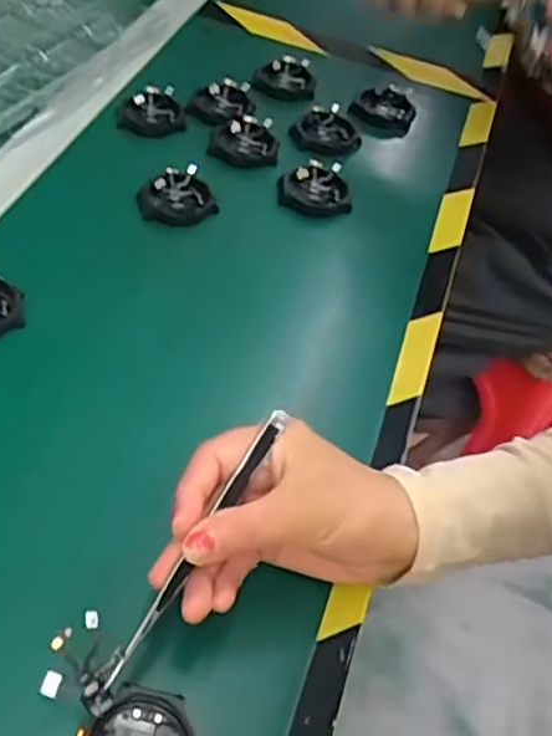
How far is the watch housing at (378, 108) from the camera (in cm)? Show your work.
Opposite edges: (353, 99), (410, 128)
Physical size ≈ 5.5 cm
Size in pixels = √((410 − 353)² + (128 − 99)²) = 64 px
Focal length ≈ 730 px
Depth = focal length × physical size ÷ size in pixels = 730 × 5.5 ÷ 64 = 62.7 cm
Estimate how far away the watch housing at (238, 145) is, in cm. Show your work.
Opposite edges: (208, 145), (279, 144)
Physical size ≈ 5.6 cm
Size in pixels = √((279 − 208)² + (145 − 144)²) = 71 px
Depth = focal length × physical size ÷ size in pixels = 730 × 5.6 ÷ 71 = 57.6 cm
